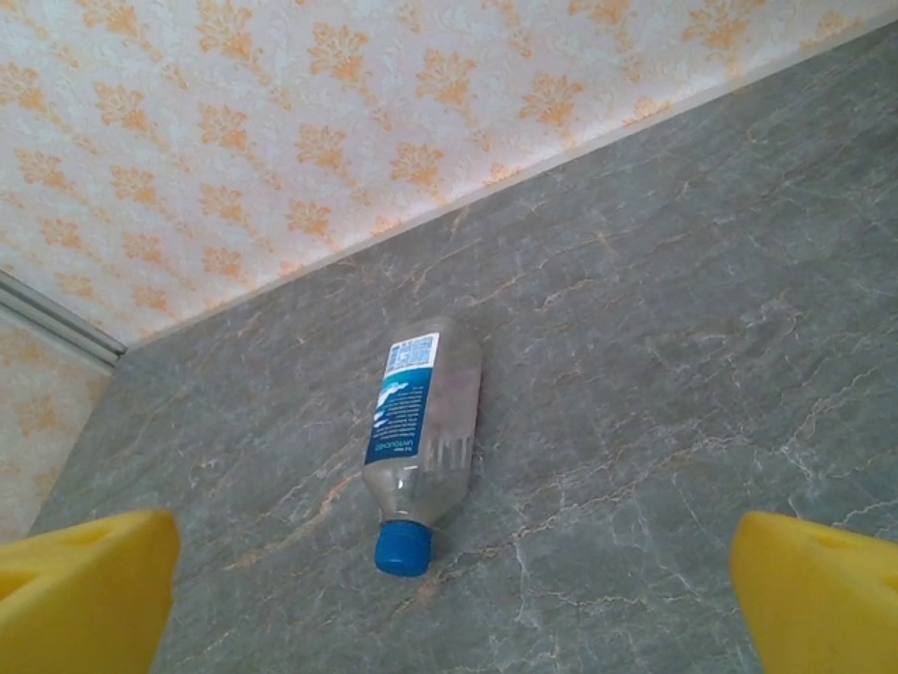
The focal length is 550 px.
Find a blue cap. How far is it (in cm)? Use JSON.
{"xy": [403, 544], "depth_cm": 29.4}
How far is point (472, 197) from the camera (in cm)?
53.3
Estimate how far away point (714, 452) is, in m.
0.28
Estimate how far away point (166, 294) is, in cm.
71.4
